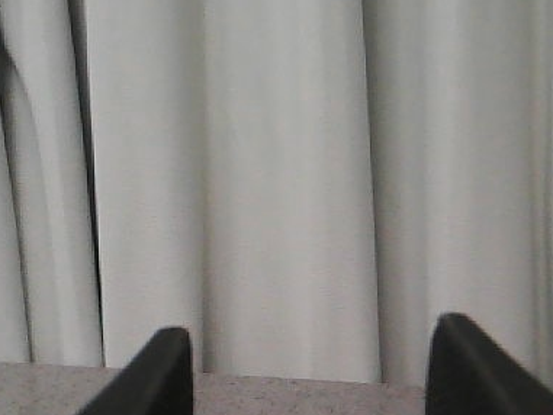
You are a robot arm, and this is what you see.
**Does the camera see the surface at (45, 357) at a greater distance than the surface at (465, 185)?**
Yes.

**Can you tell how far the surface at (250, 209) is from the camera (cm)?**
About 68.0 cm.

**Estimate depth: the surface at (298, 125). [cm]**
About 63.1 cm.

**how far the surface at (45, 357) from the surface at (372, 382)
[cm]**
About 32.1 cm.

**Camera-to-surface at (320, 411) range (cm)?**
About 60.4 cm.

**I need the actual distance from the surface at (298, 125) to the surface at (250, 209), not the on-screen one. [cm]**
About 10.0 cm.

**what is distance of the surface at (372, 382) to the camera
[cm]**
About 65.6 cm.

